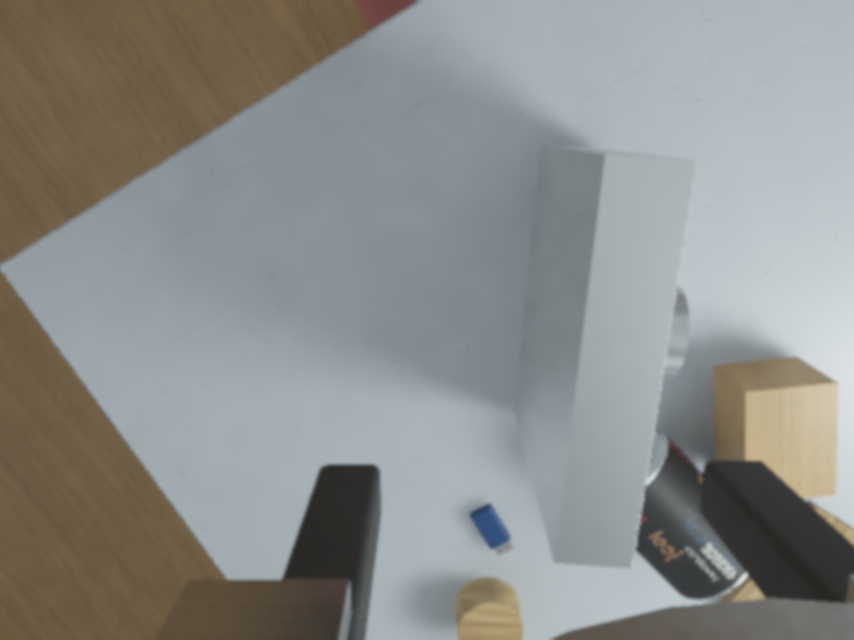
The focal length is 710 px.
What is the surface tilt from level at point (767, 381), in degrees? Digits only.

89

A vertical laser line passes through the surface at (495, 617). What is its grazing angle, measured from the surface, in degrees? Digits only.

90

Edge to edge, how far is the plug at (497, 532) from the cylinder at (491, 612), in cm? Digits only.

2.4

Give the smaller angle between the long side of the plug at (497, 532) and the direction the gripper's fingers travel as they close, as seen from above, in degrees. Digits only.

61

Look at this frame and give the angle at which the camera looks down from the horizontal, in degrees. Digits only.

75

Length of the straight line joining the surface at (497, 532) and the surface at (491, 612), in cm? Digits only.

6.0

